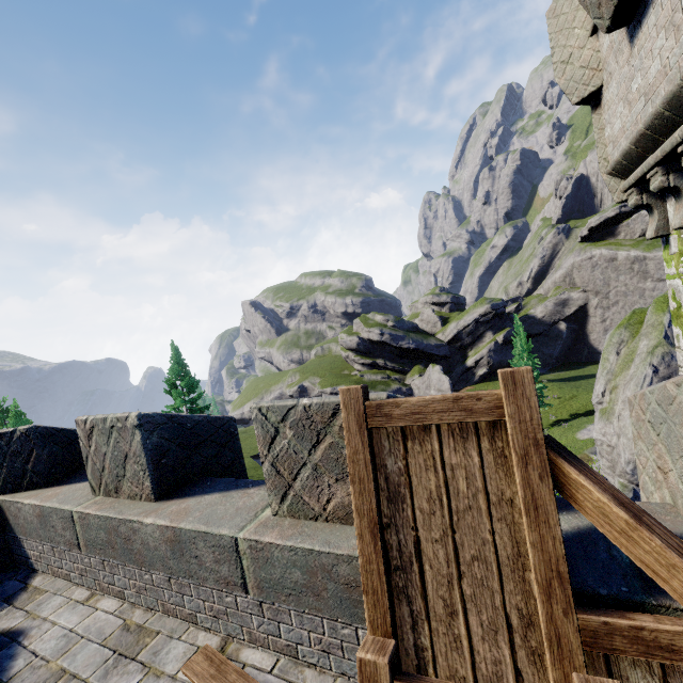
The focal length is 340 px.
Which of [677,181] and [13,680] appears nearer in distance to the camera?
[13,680]

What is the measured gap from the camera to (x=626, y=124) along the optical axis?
482 centimetres

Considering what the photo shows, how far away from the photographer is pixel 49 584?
447 centimetres

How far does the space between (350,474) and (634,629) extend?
1.49 metres

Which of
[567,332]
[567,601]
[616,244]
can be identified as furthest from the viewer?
[567,332]

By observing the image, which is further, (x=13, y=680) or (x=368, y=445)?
(x=13, y=680)

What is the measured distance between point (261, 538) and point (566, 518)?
2.29 m

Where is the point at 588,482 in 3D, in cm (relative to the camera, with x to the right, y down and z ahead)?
(118, 67, 163)

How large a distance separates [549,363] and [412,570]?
65926 millimetres

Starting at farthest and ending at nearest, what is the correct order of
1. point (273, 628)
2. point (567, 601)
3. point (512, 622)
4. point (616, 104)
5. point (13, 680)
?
point (616, 104) > point (13, 680) > point (273, 628) > point (512, 622) > point (567, 601)

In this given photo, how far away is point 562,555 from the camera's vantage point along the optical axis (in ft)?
5.49

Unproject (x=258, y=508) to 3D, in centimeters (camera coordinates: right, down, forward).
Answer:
(-80, 162, 331)

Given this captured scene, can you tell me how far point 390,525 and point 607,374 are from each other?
72.4 ft

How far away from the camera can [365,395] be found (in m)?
2.15

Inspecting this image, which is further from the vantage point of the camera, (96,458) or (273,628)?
(96,458)

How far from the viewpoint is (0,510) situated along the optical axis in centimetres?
510

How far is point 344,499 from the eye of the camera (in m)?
2.74

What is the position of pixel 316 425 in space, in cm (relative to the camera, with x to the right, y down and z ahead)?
(-20, 68, 277)

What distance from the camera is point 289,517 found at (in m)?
3.02

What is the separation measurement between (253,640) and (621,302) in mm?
64135

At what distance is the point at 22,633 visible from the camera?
3715 mm

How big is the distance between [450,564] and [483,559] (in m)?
0.18

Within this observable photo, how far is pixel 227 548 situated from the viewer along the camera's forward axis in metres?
2.96
